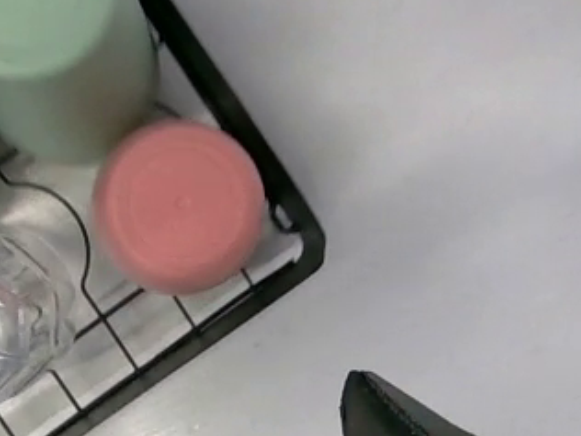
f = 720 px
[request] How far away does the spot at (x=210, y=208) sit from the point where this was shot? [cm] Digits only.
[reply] 24.6
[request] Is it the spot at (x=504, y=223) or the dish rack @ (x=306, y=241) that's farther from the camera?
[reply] spot at (x=504, y=223)
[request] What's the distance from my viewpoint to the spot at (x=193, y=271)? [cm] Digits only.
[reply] 24.7
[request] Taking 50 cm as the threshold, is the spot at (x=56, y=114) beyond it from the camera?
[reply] no
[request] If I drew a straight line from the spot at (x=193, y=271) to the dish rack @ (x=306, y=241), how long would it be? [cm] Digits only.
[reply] 11.0
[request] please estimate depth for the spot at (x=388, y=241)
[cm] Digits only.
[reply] 39.5
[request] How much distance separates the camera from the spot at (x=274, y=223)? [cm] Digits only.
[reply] 37.9
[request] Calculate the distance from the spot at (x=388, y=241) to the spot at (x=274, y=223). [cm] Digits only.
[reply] 6.3
